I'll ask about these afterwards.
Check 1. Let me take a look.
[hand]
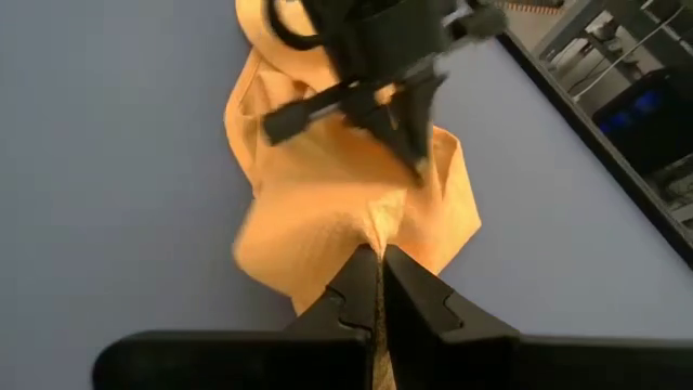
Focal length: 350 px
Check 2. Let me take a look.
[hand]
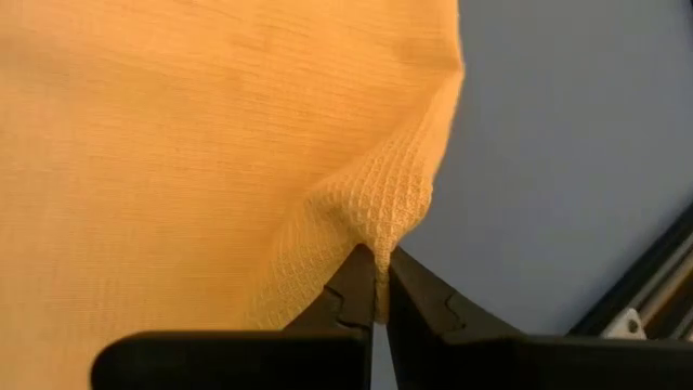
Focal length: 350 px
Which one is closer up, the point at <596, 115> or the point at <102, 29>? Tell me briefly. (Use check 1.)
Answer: The point at <102, 29>, it seems.
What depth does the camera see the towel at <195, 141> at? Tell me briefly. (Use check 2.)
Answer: Maybe 15.5 cm.
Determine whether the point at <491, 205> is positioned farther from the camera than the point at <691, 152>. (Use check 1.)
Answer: Nope
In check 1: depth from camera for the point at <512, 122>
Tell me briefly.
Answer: Estimated at 48.2 cm.
